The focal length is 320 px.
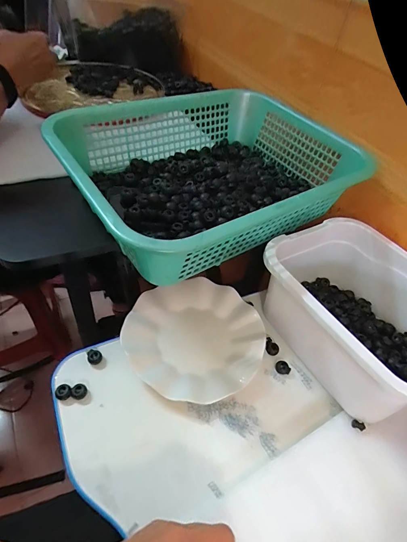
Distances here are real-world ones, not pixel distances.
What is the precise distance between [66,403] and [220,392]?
18.0cm

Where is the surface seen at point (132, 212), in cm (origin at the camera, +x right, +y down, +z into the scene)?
(-9.3, -7.6, 42.2)

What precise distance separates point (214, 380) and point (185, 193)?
254mm

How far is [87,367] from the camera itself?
1.343 ft

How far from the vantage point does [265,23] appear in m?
0.85

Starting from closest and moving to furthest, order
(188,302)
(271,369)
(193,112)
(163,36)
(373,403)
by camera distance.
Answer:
(373,403)
(271,369)
(188,302)
(193,112)
(163,36)

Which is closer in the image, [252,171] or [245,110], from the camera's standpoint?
[252,171]

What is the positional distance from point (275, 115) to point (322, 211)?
209mm

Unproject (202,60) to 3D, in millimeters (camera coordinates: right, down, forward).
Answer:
(-4, -550, 843)

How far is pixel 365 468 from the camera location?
362 mm

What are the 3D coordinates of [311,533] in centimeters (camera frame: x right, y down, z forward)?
(10.5, 25.8, 31.6)

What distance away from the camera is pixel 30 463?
86.6cm

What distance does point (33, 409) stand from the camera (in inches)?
35.45

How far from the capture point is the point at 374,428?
0.39 m

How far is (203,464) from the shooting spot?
13.81 inches

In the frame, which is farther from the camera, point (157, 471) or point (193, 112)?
point (193, 112)

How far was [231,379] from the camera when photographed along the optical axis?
0.40 meters

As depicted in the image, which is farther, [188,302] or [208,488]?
[188,302]

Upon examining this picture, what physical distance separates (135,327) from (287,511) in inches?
10.47

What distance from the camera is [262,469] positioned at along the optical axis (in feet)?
1.15

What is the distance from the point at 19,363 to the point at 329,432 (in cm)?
93.5

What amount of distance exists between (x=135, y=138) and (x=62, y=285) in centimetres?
92.4

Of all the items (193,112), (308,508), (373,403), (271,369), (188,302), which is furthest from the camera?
(193,112)
